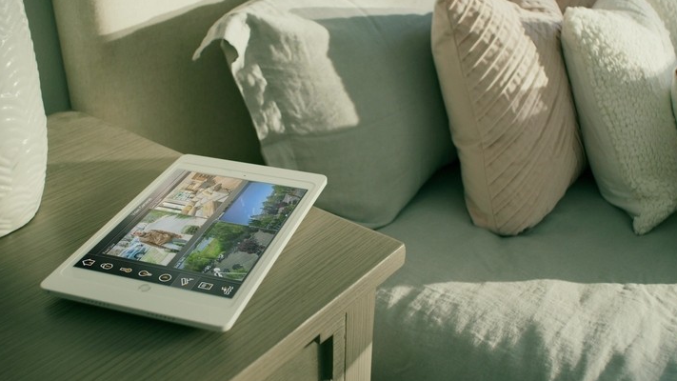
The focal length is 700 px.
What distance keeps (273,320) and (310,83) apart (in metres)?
0.45

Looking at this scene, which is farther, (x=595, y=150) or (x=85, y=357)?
(x=595, y=150)

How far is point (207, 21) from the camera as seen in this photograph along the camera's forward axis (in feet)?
3.29

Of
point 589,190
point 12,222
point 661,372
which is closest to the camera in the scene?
point 12,222

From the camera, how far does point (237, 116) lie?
1113mm

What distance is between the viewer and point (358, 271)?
0.61 meters

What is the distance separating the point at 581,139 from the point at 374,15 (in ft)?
1.33

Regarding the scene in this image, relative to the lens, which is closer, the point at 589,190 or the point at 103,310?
the point at 103,310

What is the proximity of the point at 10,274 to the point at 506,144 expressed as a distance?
2.20ft

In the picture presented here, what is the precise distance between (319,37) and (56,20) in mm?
328

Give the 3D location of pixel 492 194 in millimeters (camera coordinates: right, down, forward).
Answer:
(228, 6, 1036)

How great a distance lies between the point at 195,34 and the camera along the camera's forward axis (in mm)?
993

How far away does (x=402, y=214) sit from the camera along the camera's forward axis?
3.62 ft

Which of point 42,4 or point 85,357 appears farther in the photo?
point 42,4

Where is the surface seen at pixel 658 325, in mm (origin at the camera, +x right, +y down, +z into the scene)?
(404, 170, 879)

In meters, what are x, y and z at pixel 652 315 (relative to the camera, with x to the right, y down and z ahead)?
(0.40, 0.16, 0.90)

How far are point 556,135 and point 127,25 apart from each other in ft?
2.08

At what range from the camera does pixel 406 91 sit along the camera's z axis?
1.03 metres

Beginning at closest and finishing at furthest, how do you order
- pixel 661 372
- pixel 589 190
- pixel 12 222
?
pixel 12 222, pixel 661 372, pixel 589 190

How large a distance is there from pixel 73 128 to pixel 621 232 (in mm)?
810

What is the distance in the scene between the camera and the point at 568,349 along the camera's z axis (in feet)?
2.77

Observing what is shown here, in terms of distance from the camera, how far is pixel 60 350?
1.71ft

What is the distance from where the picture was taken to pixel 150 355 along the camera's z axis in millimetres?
514
